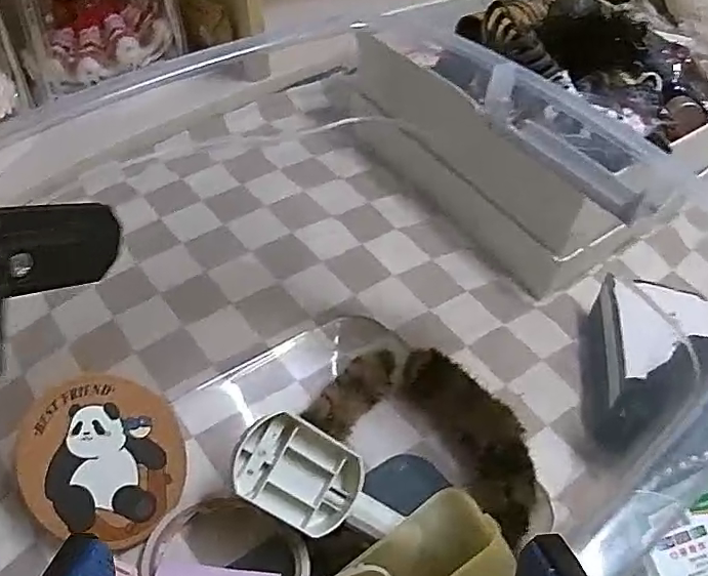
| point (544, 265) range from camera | 46.5 centimetres |
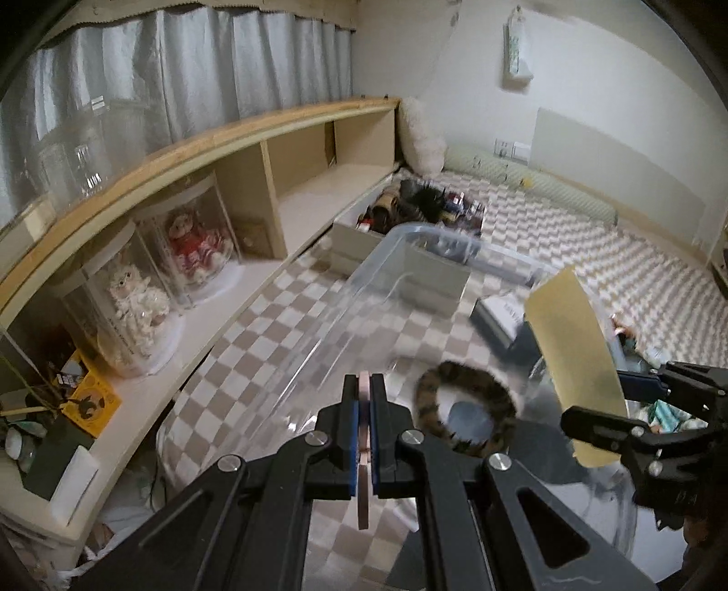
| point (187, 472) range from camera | 27.5 centimetres |
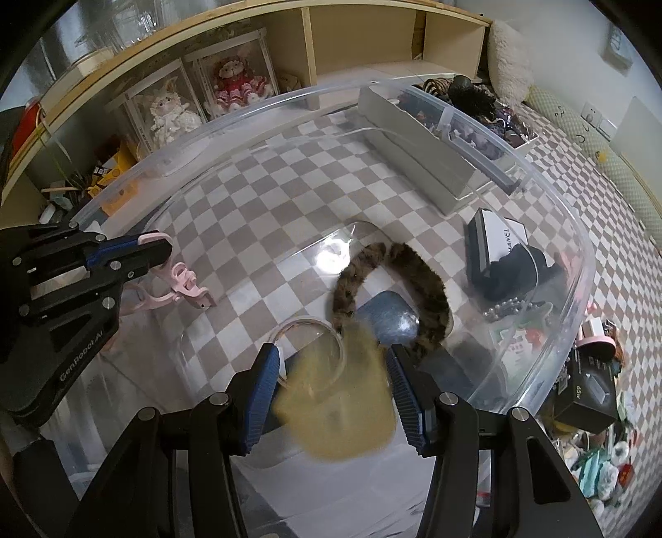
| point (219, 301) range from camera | 30.8 centimetres |
